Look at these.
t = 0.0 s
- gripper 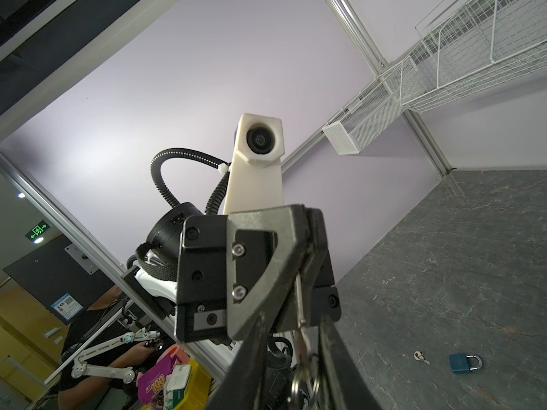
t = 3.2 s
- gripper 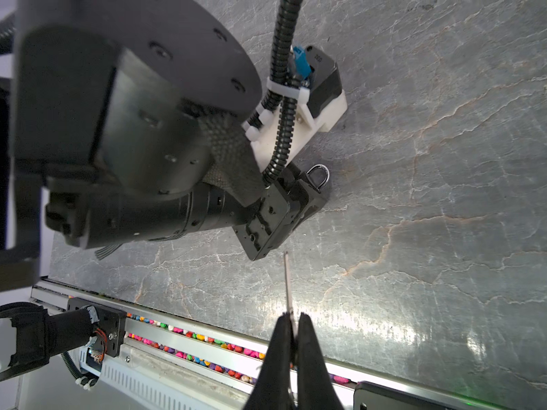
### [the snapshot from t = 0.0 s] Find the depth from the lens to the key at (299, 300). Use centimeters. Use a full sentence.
The photo places the key at (299, 300) at a depth of 9cm.

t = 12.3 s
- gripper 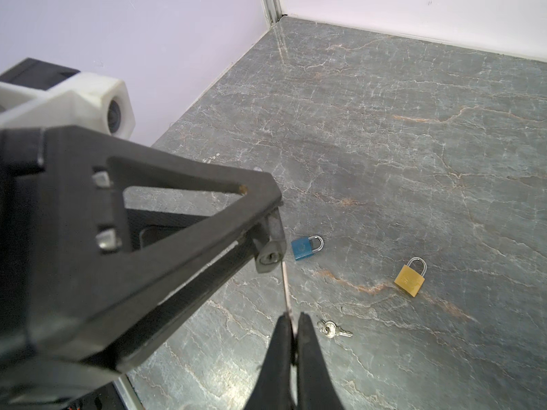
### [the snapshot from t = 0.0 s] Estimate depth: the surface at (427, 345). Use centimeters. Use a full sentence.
The depth of the surface at (427, 345) is 41cm.

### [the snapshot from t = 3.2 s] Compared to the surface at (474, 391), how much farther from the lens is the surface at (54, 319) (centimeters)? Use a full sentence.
The extra depth of the surface at (54, 319) over the surface at (474, 391) is 24cm.

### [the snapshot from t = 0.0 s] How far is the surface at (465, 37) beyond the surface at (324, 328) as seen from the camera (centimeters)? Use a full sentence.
The distance from the camera to the surface at (465, 37) exceeds that to the surface at (324, 328) by 38cm.

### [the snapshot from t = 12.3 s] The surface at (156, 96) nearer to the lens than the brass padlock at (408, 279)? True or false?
False

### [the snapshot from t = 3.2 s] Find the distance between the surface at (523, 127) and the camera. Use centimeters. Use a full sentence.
The range from the camera to the surface at (523, 127) is 18cm.

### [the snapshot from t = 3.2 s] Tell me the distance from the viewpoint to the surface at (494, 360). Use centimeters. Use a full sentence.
The z-distance from the camera to the surface at (494, 360) is 18cm.

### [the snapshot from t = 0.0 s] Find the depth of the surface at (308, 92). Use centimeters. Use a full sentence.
The distance from the camera to the surface at (308, 92) is 74cm.

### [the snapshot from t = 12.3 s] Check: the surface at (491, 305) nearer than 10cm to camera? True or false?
False

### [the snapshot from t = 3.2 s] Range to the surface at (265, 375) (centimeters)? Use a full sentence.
The photo places the surface at (265, 375) at a depth of 7cm.

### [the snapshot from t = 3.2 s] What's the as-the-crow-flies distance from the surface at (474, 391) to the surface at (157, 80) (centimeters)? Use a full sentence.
The estimated distance from the surface at (157, 80) to the surface at (474, 391) is 29cm.

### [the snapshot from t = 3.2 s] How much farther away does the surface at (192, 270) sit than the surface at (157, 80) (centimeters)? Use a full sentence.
The surface at (192, 270) is more remote from the camera than the surface at (157, 80) by 30cm.

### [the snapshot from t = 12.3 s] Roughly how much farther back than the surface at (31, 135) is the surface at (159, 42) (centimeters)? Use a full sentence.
The depth offset of the surface at (159, 42) relative to the surface at (31, 135) is 41cm.

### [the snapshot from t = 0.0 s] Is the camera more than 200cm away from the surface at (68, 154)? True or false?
False

